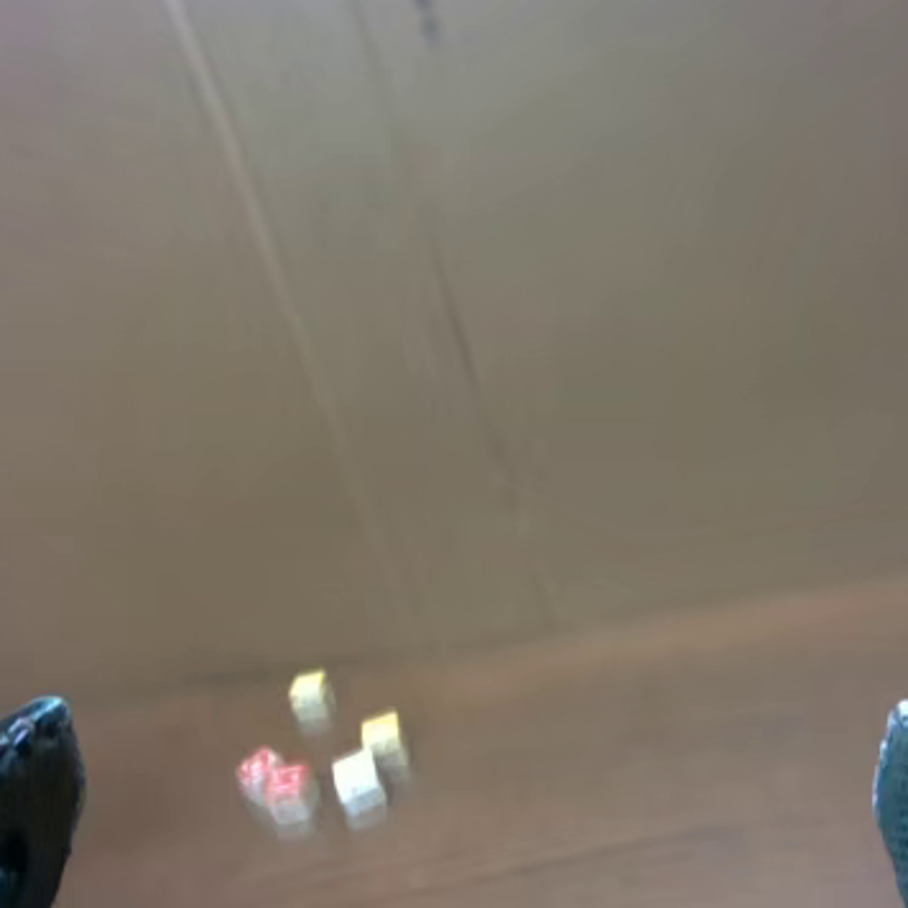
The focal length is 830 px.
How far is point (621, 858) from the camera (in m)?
0.503
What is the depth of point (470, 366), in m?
0.703
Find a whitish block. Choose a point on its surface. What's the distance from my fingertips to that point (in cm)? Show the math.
Where the fingertips would meet: pixel (472, 749), depth ≈ 9.5 cm
Whitish block: pixel (360, 791), depth ≈ 61.0 cm
Forward = object depth - fingertip depth = 61.0 - 9.5 = 51.5 cm
Right of the fingertips ≈ -8.4 cm
Down from the fingertips ≈ 22.2 cm
Distance = sqrt(forward^2 + right^2 + down^2) = sqrt(51.5^2 + (-8.4)^2 + 22.2^2) = 56.7 cm
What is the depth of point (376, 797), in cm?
61.5
